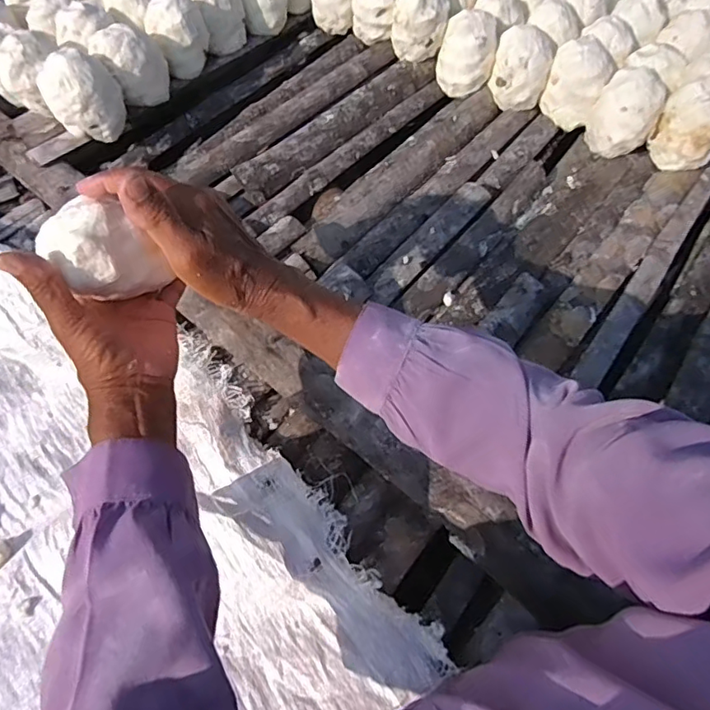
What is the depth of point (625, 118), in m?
0.695
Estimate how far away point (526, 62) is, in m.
0.746
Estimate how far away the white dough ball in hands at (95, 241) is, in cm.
39.3
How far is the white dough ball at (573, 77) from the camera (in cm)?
76.5
